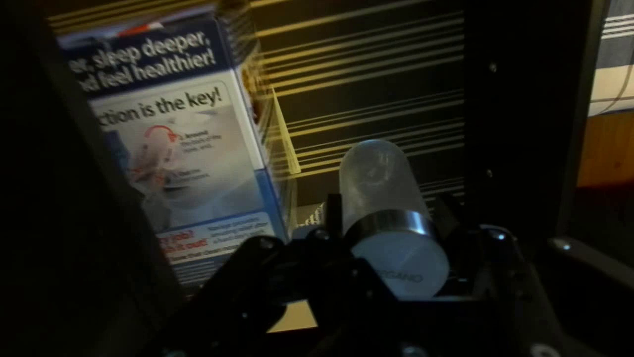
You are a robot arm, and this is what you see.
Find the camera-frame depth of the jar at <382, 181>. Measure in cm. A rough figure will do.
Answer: Approx. 16 centimetres.
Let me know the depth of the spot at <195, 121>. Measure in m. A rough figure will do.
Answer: Approx. 0.22 metres.
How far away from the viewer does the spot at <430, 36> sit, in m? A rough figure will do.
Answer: Approx. 0.33 metres.
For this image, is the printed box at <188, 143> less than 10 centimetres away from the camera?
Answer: No.
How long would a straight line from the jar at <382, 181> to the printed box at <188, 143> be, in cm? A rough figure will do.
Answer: Approx. 13 centimetres.
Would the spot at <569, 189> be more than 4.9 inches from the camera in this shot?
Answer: Yes.
